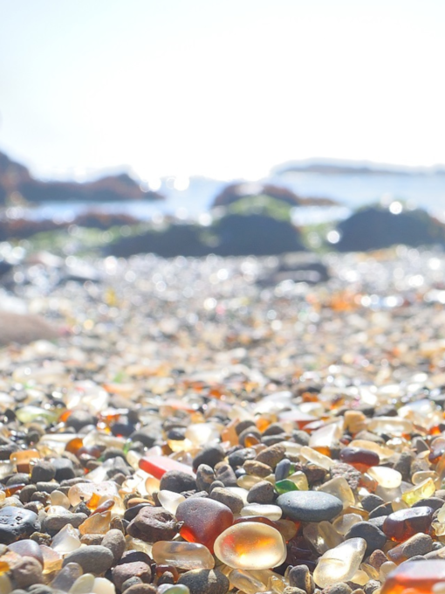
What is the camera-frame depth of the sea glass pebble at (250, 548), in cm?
36.5
